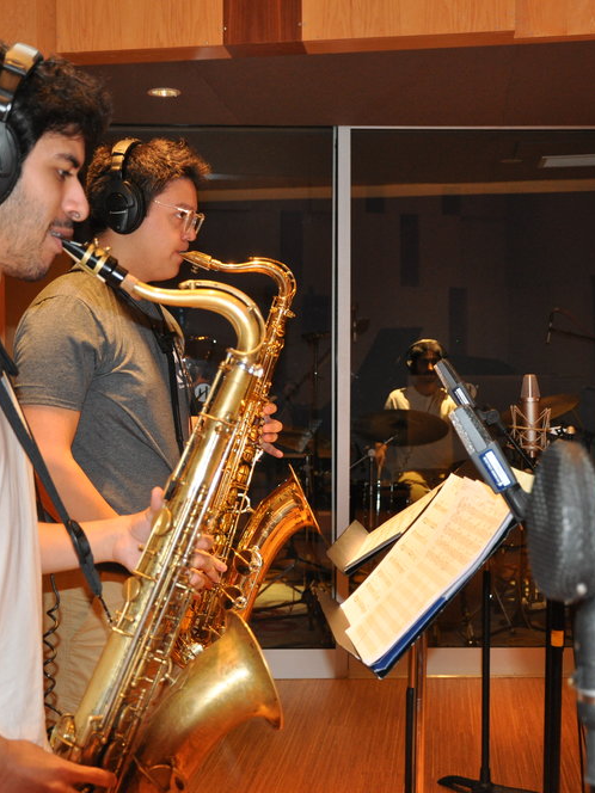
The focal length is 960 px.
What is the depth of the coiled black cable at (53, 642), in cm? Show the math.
Edges: (52, 575), (50, 727)
Actual span across the line of sight ≈ 38.3 cm
Span in pixels = √((52 - 50)² + (727 - 575)²) = 152 px
Distance = focal length × actual span / span in pixels = 960 × 38.3 / 152 = 241.9 cm
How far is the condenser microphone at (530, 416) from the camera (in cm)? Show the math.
Edges: (531, 373), (531, 458)
Actual span across the line of sight ≈ 24.8 cm
Span in pixels = 458 - 373 = 85 px
Distance = focal length × actual span / span in pixels = 960 × 24.8 / 85 = 280.1 cm
